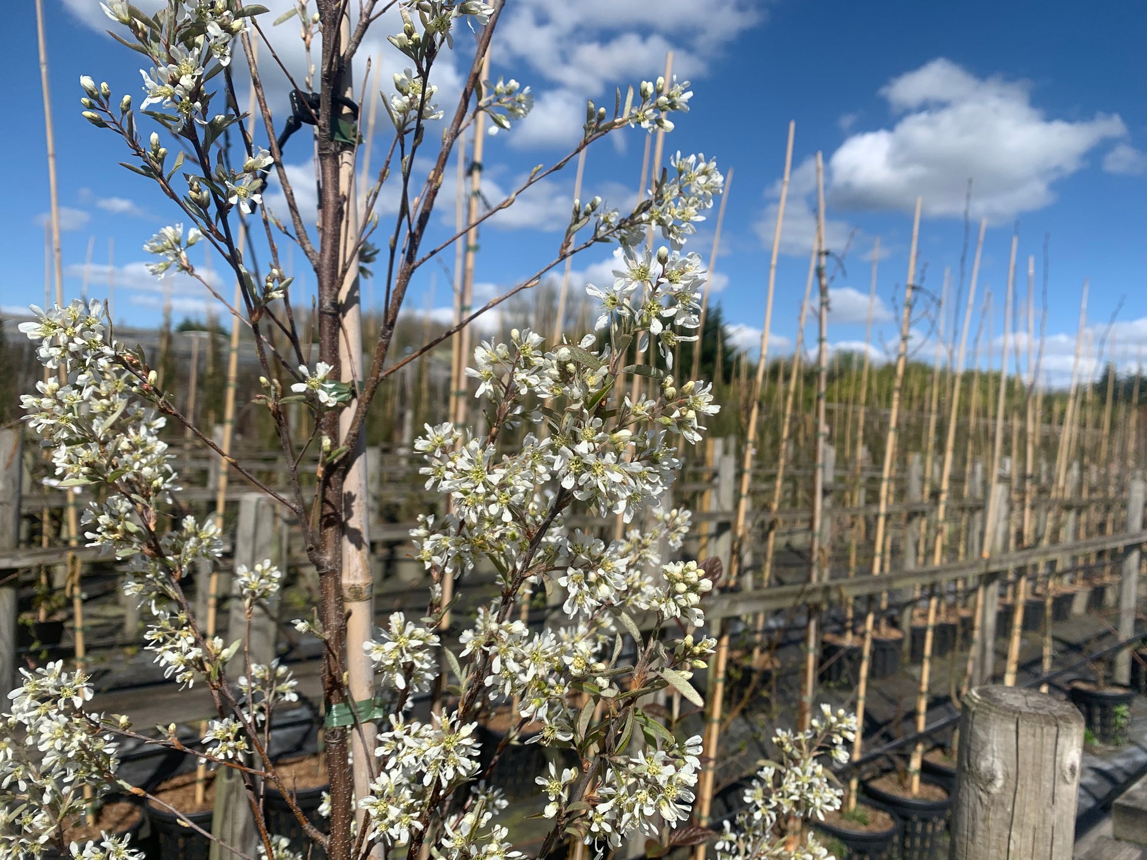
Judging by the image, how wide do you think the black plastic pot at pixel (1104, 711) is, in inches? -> Somewhere near 12.6 in.
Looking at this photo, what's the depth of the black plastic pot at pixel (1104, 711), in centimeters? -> Around 352.6 cm.
